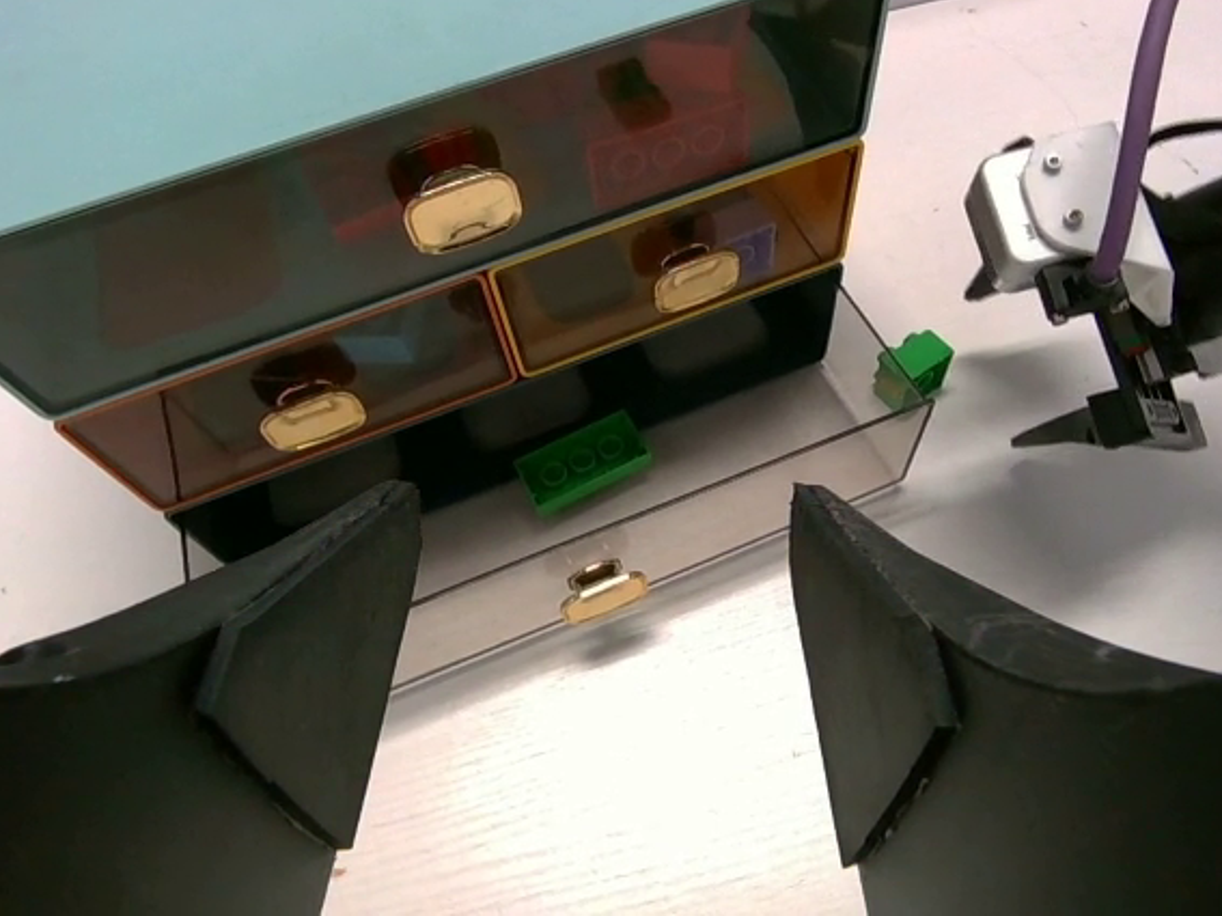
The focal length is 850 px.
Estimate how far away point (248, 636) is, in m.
0.086
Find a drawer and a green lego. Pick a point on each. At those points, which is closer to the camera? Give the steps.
Drawer: pixel (270, 410), depth ~ 33.5 cm
Green lego: pixel (600, 453), depth ~ 43.4 cm
Depths: 33.5 < 43.4
Answer: drawer
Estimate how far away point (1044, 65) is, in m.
0.609
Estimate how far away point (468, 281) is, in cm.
32.5
